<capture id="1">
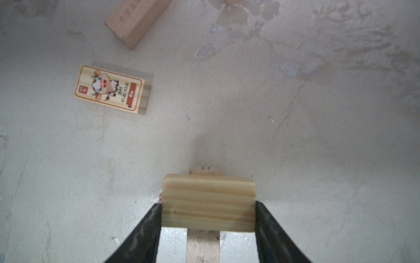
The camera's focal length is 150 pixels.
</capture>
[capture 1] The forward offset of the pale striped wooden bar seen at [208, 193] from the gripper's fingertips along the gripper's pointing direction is 0.6 cm.
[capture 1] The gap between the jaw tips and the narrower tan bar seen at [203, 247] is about 3.3 cm.
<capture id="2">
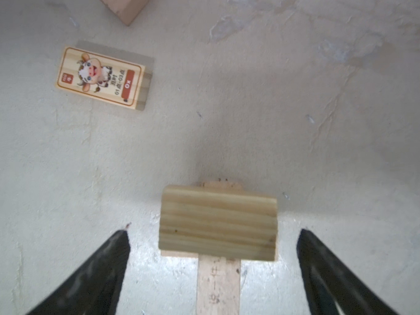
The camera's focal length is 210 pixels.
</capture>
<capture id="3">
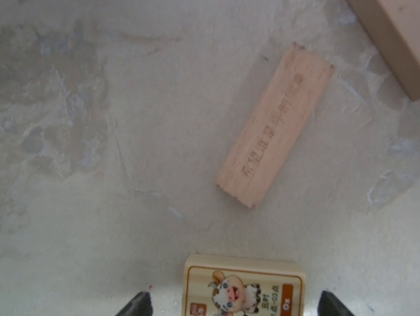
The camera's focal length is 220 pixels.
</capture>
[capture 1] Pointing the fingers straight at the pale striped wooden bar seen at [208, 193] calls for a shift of 0.1 cm to the right and 1.1 cm up.
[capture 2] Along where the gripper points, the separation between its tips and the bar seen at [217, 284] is 0.7 cm.
